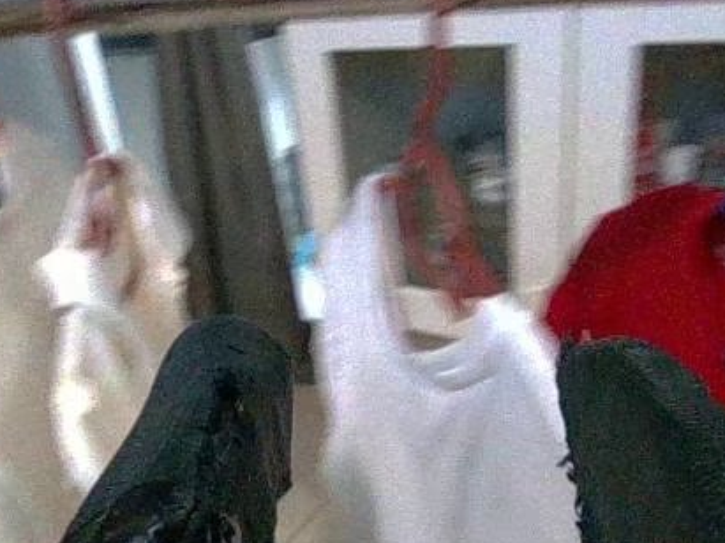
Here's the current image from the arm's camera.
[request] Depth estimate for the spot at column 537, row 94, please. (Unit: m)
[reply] 0.77 metres
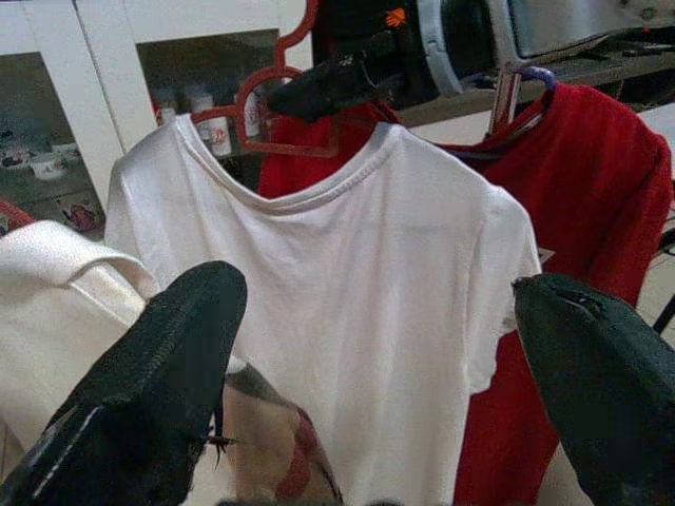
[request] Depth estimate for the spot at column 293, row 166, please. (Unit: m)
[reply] 0.43 metres
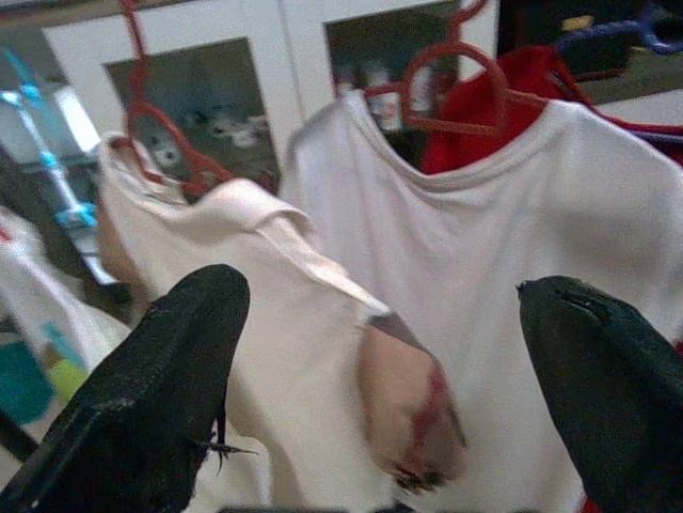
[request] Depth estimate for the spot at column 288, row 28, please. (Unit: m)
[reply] 0.70 metres
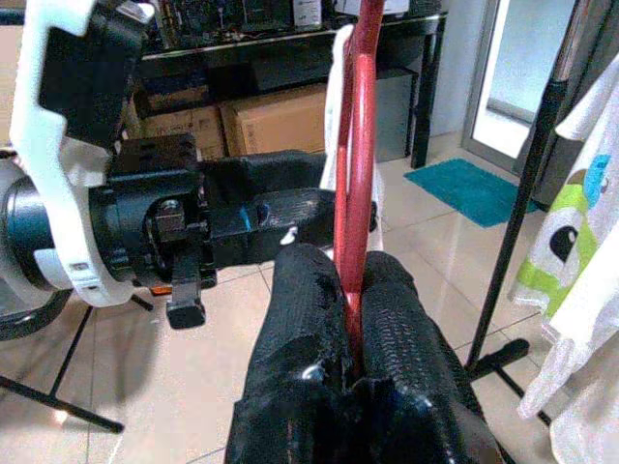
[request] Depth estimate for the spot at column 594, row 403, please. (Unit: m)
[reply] 0.68 metres
